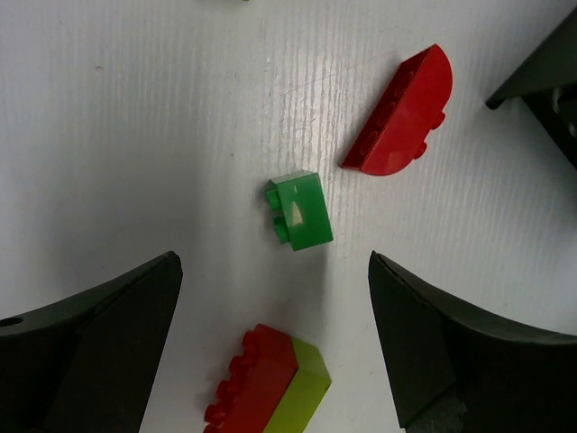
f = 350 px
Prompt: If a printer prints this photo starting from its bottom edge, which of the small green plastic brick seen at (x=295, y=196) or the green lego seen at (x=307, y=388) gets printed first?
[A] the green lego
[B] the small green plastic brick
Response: [A]

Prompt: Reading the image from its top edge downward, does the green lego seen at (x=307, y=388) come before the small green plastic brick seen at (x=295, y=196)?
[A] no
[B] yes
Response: [A]

